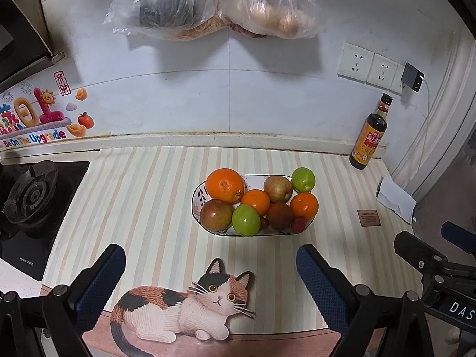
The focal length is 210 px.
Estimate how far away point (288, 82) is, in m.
0.427
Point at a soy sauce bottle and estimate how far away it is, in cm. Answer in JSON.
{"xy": [370, 133], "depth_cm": 42.6}
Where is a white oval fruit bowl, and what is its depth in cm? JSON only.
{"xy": [200, 191], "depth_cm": 47.3}
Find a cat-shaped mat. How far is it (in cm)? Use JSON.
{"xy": [181, 311], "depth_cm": 33.3}
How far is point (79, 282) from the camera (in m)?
0.072
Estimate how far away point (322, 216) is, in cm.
43.7
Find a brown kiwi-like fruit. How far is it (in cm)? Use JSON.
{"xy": [280, 215], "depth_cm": 38.9}
